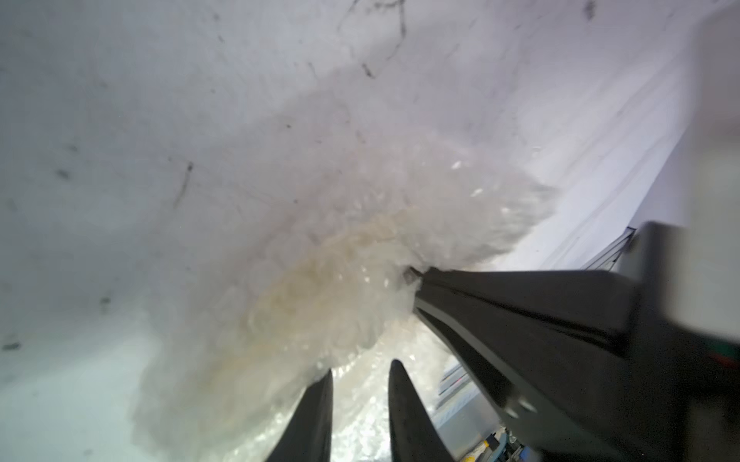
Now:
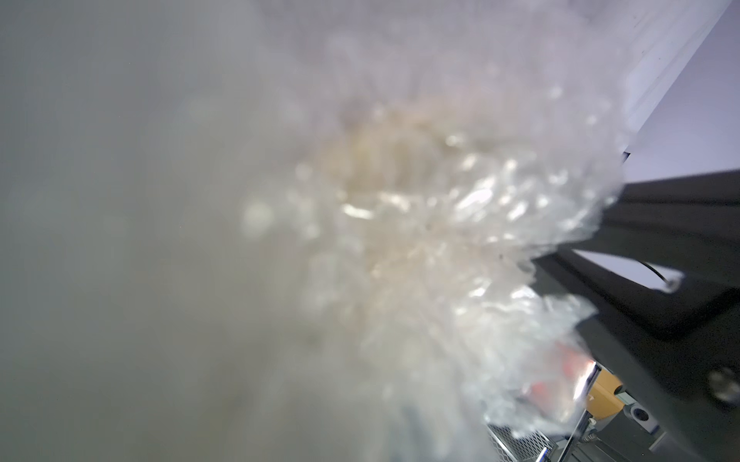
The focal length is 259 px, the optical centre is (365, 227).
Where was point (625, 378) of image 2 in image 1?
moved
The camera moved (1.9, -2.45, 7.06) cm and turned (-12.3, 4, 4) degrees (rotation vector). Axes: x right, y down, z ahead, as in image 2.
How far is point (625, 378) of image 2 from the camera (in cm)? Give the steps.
In image 1: it moved, so can't triangulate
Depth by eye ~ 8.1 cm
